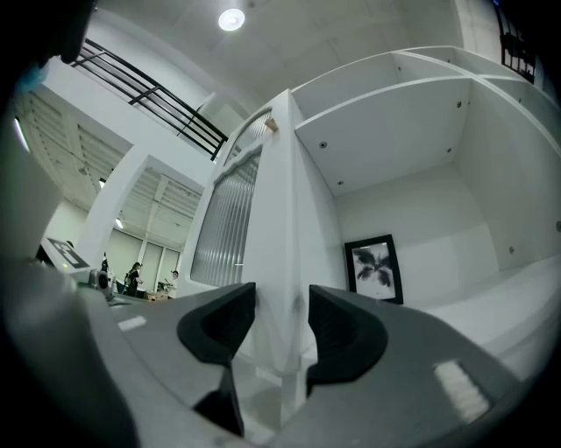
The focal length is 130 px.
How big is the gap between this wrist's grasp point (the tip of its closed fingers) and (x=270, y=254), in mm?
25

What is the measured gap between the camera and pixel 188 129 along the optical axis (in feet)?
5.144

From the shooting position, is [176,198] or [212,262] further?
[176,198]

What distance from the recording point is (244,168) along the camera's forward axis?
0.266 meters

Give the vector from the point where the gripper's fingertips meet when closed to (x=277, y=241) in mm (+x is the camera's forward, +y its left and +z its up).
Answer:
(13, -3, 34)

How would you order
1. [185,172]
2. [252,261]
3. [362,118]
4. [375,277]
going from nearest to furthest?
[252,261], [362,118], [375,277], [185,172]

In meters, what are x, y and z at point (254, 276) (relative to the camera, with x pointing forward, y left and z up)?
(0.109, 0.024, -0.048)

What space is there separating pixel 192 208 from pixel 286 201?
270.7 cm

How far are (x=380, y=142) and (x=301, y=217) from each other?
0.243 metres

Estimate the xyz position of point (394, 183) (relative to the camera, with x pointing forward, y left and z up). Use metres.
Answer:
(0.282, -0.297, 0.100)

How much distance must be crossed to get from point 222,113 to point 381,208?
4213mm

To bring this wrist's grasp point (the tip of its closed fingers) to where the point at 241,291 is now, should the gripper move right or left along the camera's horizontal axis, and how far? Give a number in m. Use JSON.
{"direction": "left", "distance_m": 0.019}

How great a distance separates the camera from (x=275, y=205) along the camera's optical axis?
0.448 ft

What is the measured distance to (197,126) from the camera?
1.665 m

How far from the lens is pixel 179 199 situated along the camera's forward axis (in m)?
1.968

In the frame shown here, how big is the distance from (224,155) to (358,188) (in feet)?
1.413

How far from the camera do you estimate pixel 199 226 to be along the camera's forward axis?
275 millimetres

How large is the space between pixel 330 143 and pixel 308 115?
307mm

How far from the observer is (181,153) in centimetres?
124.6

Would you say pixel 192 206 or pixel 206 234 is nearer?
pixel 206 234

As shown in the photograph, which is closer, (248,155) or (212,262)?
(212,262)

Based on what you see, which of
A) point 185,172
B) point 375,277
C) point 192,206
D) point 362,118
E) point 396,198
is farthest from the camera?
point 192,206

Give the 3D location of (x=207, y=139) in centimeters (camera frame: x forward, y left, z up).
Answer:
(179.8, 123.3, 134.2)

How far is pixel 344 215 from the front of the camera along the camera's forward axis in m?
0.340

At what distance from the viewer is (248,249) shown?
12.2 centimetres

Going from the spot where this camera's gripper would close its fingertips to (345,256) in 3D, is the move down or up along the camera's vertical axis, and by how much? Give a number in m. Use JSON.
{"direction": "down", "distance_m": 0.033}

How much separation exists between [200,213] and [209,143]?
2213mm
